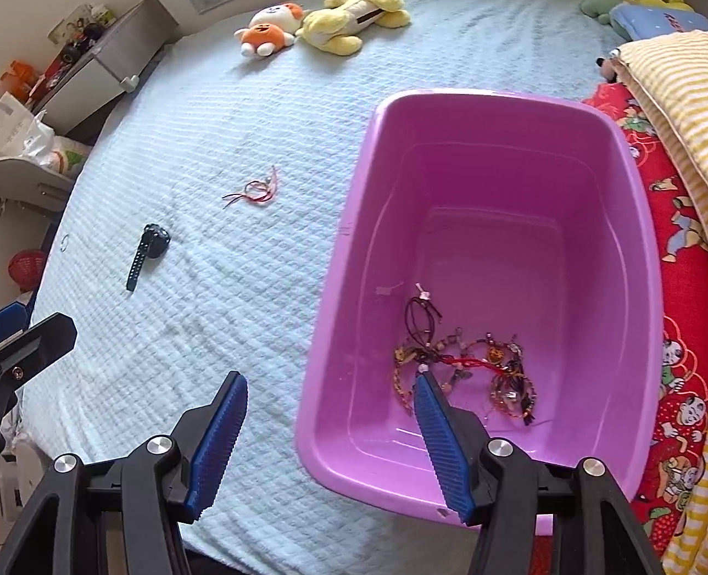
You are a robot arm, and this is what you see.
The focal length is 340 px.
I'm wondering how far the point at (220,179) is from the point at (295,113). (Unit: m)
=> 0.192
Please report the distance between the lens and the point at (548,220). (Unit: m)
=> 0.396
What's the depth of the point at (270,227) in this frame? (Unit: m)
=> 0.509
Find the depth of the point at (295,113). (Unit: m)
=> 0.585
